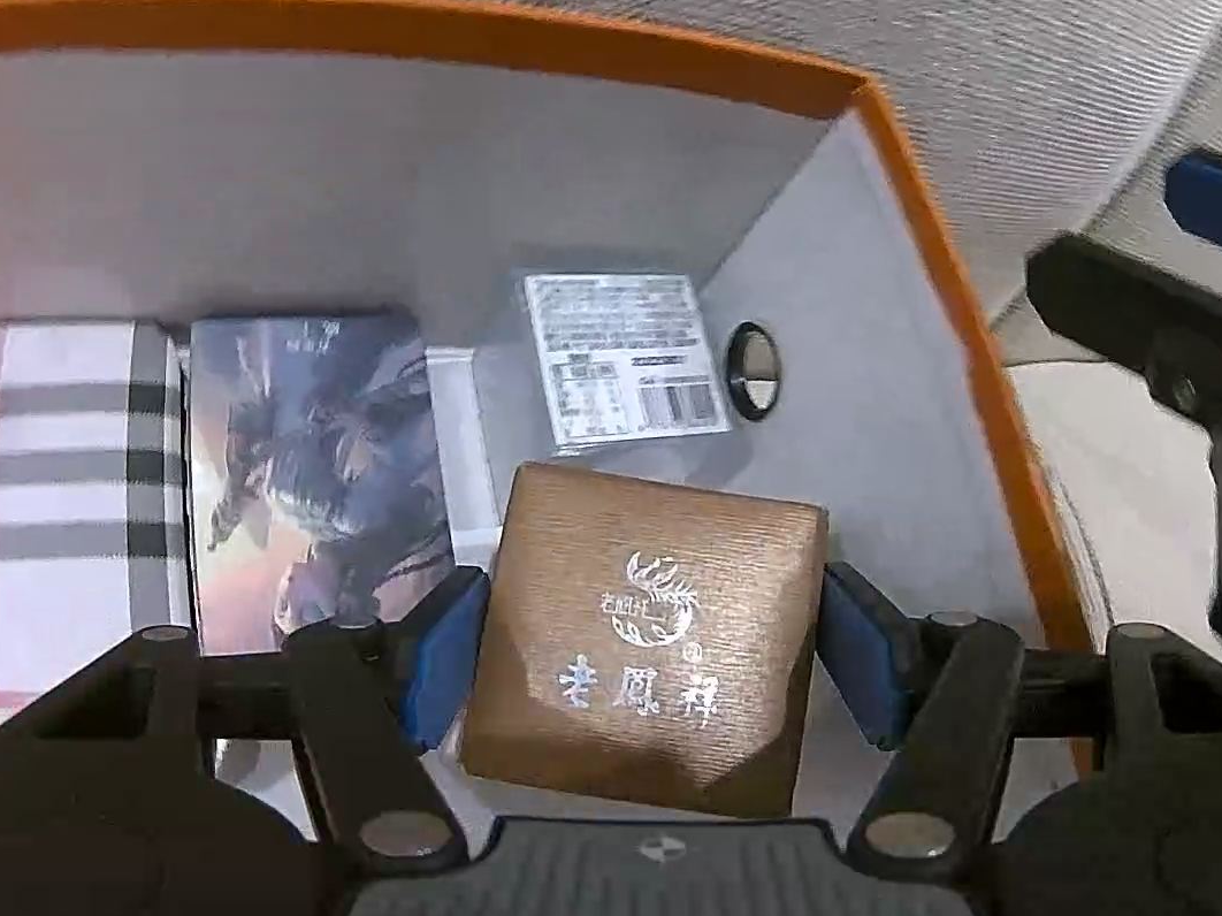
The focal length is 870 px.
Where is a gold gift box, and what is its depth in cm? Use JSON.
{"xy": [654, 616], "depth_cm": 12.7}
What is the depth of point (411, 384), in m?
0.181
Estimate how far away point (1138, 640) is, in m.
0.086
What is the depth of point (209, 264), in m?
0.158
